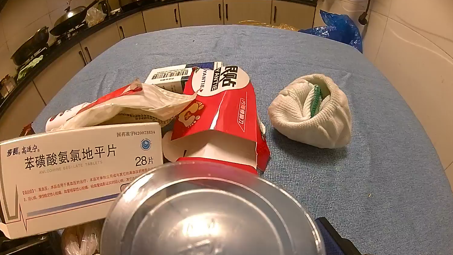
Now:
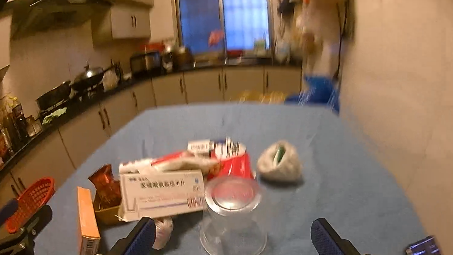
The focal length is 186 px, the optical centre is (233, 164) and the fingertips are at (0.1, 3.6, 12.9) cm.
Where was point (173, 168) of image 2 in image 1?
[97, 120]
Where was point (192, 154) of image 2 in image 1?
[140, 89]
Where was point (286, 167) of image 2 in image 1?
[330, 122]
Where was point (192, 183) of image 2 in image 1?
[135, 150]
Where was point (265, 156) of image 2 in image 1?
[287, 98]
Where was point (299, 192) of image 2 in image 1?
[339, 171]
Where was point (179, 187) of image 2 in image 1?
[104, 162]
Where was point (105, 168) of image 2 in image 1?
[26, 129]
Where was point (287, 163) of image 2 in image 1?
[333, 115]
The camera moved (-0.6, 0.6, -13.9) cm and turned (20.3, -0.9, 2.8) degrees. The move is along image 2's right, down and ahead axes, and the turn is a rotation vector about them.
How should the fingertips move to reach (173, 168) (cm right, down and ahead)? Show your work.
Match in image 1: (97, 120)
Lens distortion: too large to triangulate
Estimated depth ~ 23.6 cm
Right of the camera ~ -7.9 cm
Down from the camera ~ 0.6 cm
Offset = (right, down, depth) - fingertips = (-7.9, 0.6, 23.6) - (0.1, 3.6, 12.9) = (-8.0, -3.0, 10.7) cm
Would the fingertips close on that exact spot? no
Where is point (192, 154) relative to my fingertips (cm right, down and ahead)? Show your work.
Match in image 1: (140, 89)
Lens distortion: too large to triangulate
Estimated depth ~ 26.3 cm
Right of the camera = (x - centre x) * depth / focal length = (192 - 233) * 26.3 / 186 = -5.8 cm
Down from the camera = (y - centre y) * depth / focal length = (154 - 164) * 26.3 / 186 = -1.4 cm
Offset = (right, down, depth) - fingertips = (-5.8, -1.4, 26.3) - (0.1, 3.6, 12.9) = (-5.9, -5.0, 13.4) cm
Would the fingertips close on that exact spot? no
